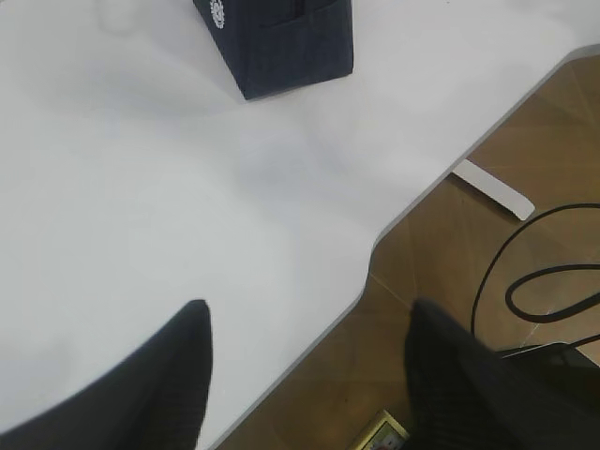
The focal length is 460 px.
camera range to pixel (293, 293) ... 14.4 inches
pixel (340, 127) range from camera ... 18.0 inches
pixel (395, 329) vs pixel (456, 180) farther ... pixel (456, 180)
far object pixel (348, 400) vs pixel (61, 74) ... pixel (348, 400)
depth at pixel (253, 89) ... 18.1 inches
